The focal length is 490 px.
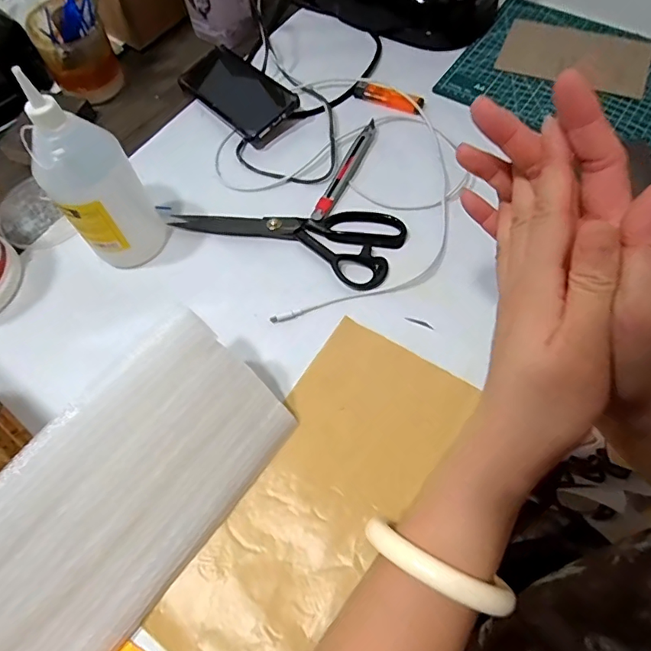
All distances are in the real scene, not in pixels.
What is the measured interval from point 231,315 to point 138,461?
0.577ft

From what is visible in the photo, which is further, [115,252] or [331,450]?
[115,252]

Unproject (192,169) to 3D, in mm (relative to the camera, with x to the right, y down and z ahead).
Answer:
(-153, -180, 560)

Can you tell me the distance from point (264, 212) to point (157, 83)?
27.1cm

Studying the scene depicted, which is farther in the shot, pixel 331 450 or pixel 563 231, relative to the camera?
pixel 331 450

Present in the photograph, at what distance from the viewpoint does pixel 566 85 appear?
0.216 metres

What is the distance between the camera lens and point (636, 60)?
592mm

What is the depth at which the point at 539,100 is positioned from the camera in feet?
1.899

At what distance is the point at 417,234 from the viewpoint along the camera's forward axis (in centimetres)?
49.7

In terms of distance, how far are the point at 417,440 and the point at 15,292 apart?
0.427m

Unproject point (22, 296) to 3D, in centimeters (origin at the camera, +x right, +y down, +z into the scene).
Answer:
(-31.1, -2.9, 49.9)

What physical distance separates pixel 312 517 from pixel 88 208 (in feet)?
1.065

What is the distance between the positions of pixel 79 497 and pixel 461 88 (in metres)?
0.589

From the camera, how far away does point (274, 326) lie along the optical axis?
1.535 feet

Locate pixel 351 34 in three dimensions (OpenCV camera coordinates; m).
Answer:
(0.036, -0.394, 0.659)

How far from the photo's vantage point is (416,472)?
40.0 centimetres

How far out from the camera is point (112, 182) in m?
0.432

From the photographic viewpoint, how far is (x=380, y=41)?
643 mm

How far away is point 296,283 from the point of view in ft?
1.589

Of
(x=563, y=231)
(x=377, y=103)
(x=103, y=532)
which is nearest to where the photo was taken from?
(x=563, y=231)

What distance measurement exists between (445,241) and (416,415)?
179 millimetres

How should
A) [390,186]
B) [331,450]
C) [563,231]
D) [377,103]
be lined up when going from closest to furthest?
[563,231], [331,450], [390,186], [377,103]

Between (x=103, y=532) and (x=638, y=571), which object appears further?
(x=103, y=532)
